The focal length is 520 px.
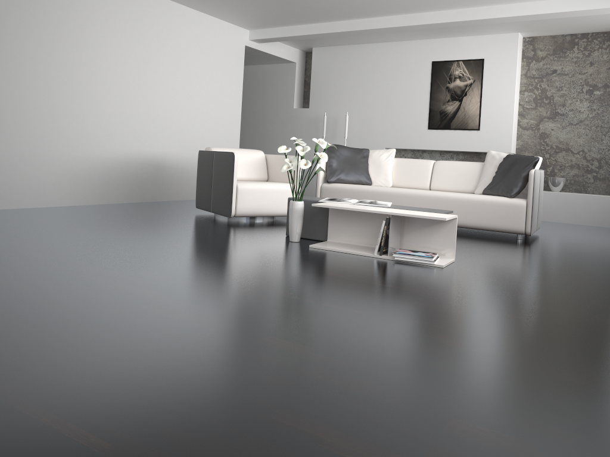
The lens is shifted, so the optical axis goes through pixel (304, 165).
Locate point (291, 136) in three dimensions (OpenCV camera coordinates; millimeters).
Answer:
(-230, -498, 8983)

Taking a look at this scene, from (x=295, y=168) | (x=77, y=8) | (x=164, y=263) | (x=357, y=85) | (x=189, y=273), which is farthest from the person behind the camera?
(x=357, y=85)

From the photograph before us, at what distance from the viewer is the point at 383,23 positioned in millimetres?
6682

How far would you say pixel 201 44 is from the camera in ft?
22.9

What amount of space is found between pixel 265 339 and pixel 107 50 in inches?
190

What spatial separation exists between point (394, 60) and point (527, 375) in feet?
22.3

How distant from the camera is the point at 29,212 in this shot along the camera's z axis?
4.82 m

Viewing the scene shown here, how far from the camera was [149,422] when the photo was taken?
1.23 meters

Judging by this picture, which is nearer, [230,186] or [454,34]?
[230,186]

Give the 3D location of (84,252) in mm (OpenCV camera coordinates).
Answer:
(-1321, 521, 3139)

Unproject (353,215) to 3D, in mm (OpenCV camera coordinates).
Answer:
(363, 370, 3917)

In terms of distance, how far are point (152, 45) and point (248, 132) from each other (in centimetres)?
339

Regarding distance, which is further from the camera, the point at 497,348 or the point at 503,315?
the point at 503,315

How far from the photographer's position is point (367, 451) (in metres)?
1.16

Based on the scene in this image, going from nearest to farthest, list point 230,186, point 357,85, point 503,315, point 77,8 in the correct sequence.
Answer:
1. point 503,315
2. point 230,186
3. point 77,8
4. point 357,85

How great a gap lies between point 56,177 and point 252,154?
2.00 m

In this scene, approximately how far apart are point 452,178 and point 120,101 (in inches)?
150

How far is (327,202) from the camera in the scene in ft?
13.1

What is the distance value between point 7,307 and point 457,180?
4.59m

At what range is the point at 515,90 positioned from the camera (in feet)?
23.2

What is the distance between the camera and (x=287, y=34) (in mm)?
7466

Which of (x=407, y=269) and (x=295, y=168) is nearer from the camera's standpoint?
(x=407, y=269)

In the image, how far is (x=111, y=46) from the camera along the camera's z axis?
581 centimetres
